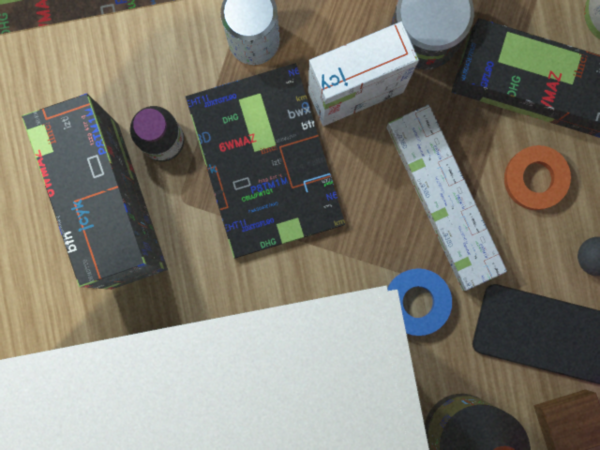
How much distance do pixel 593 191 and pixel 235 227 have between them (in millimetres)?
368

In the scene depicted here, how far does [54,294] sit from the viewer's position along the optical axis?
1.356 meters

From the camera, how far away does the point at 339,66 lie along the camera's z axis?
46.61 inches

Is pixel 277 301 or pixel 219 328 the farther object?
pixel 277 301

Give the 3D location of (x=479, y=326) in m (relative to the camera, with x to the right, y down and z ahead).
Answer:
(0.181, 0.103, 1.345)

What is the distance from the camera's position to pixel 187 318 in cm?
135.4

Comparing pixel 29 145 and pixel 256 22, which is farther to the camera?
pixel 29 145

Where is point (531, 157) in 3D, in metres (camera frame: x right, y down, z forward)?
(0.233, -0.069, 1.344)

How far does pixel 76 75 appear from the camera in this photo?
136.9 centimetres

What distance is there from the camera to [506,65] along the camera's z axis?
1.292 meters

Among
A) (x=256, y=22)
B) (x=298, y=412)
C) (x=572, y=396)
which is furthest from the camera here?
(x=572, y=396)

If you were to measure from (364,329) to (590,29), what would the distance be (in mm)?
692

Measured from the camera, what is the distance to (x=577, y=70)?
1.291 meters

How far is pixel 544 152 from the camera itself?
134.4 centimetres

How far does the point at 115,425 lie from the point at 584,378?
2.266 ft

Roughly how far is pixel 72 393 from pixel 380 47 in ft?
1.718

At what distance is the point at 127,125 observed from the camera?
53.77 inches
